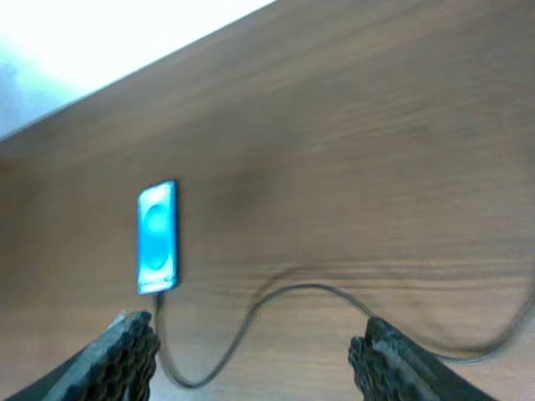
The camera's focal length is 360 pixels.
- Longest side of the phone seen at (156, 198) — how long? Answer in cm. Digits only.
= 16.0
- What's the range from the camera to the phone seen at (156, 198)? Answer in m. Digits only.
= 0.552
